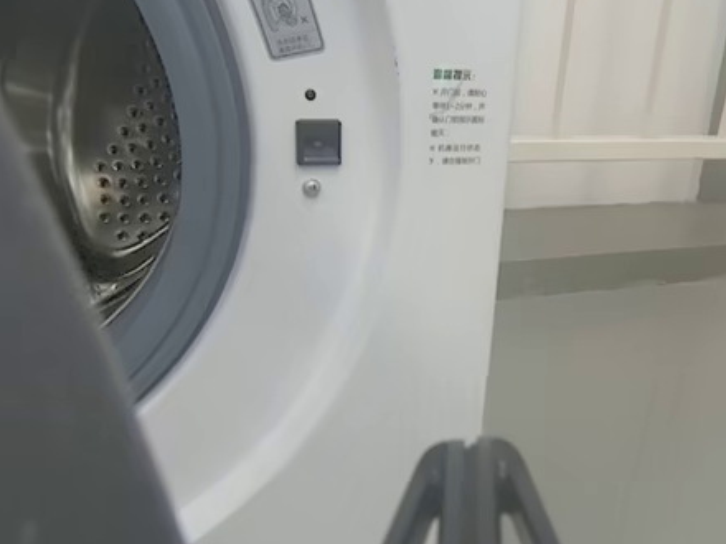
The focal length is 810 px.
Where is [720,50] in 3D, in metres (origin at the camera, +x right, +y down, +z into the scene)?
(0.636, -0.400, 1.410)

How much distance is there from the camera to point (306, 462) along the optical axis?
0.453 metres

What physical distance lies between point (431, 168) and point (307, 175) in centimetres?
6.0

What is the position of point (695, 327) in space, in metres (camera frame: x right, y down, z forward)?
(0.529, 0.088, 1.249)

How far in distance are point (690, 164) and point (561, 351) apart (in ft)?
2.031

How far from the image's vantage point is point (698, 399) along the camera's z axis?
1044mm

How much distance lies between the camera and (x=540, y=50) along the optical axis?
1.321 metres

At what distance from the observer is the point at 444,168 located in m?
0.412

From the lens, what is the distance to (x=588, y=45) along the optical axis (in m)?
1.346

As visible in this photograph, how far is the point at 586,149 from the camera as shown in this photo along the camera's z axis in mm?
1392

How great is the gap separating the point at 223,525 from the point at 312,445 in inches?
2.54

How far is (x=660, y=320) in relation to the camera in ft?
4.172

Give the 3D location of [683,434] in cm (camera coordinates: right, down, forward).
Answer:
(39.7, 20.3, 96.8)

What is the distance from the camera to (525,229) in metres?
1.447

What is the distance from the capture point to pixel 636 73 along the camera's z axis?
138.9 cm

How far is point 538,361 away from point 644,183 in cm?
60.3

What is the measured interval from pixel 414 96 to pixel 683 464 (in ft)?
2.292
